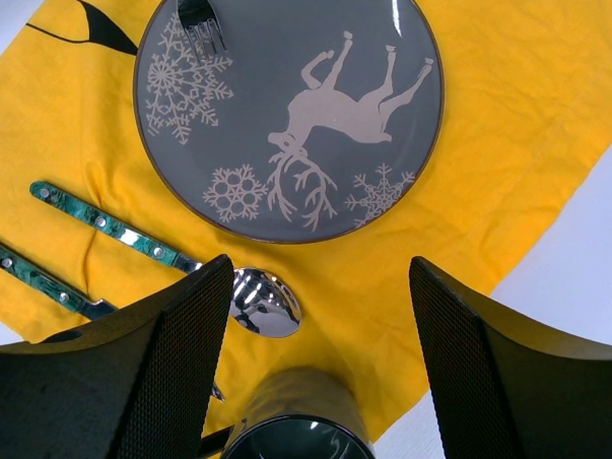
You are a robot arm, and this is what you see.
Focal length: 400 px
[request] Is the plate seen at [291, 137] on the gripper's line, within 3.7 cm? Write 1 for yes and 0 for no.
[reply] 0
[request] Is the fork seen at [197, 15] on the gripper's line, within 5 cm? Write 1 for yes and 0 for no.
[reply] 0
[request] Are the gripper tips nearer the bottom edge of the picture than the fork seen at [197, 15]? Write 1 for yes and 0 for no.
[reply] 1
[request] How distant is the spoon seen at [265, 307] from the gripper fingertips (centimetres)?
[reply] 12.7 cm
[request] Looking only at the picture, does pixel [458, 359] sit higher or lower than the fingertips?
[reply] Lower
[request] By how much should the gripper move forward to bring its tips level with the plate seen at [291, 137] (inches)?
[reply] 5.7 in
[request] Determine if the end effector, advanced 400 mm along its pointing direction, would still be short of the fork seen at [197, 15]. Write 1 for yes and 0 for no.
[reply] 0
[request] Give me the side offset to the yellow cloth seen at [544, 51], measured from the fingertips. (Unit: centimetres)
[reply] Right 16.6 cm
